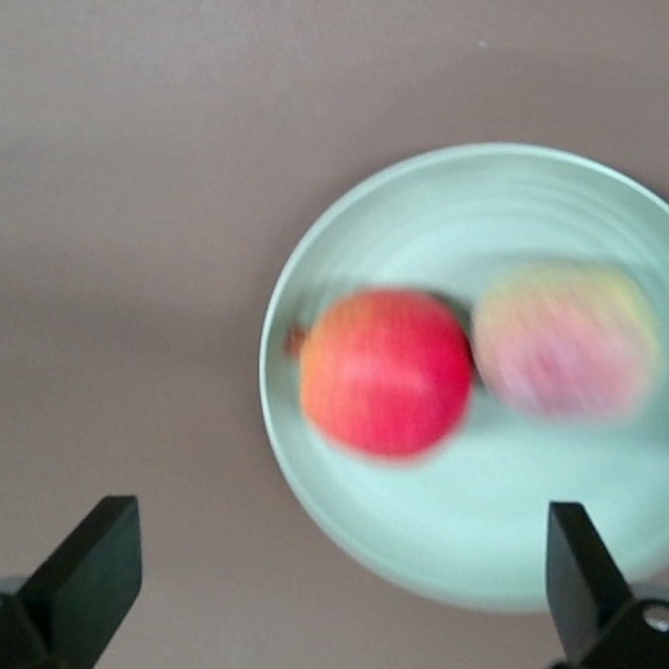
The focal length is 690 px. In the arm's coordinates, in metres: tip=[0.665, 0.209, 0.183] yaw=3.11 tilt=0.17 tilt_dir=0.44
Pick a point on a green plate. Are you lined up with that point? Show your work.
Green plate: pixel (449, 525)
Going straight down, the gripper lands at: (412, 351)
Error right in the picture: about 0.014 m
Error up in the picture: about -0.111 m
Picture right, in the arm's axes = (cos(yaw), sin(yaw)) = (cos(3.11), sin(3.11)) = (-1.000, 0.032)
Picture up, in the arm's axes = (-sin(yaw), cos(yaw)) = (-0.032, -1.000)
Move = error right * picture right + error up * picture up = 0.014 * (-1.000, 0.032) + (-0.111) * (-0.032, -1.000) = (-0.010, 0.111) m
Target = tip + move = (0.665, 0.209) + (-0.010, 0.111) = (0.655, 0.320) m
Length of the move = sqrt((-0.010)^2 + 0.111^2) = 0.111 m
Lined up (within 0.02 m)? 0.111 >= 0.02, so no
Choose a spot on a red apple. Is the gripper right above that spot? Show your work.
Red apple: pixel (385, 358)
Going straight down, the gripper lands at: (412, 351)
Error right in the picture: about -0.010 m
Error up in the picture: about -0.002 m
Picture right, in the arm's axes = (cos(yaw), sin(yaw)) = (cos(3.11), sin(3.11)) = (-1.000, 0.032)
Picture up, in the arm's axes = (-sin(yaw), cos(yaw)) = (-0.032, -1.000)
Move = error right * picture right + error up * picture up = -0.010 * (-1.000, 0.032) + (-0.002) * (-0.032, -1.000) = (0.010, 0.002) m
Target = tip + move = (0.665, 0.209) + (0.010, 0.002) = (0.675, 0.211) m
Length of the move = sqrt(0.010^2 + 0.002^2) = 0.010 m
Lined up (within 0.02 m)? 0.010 < 0.02, so yes
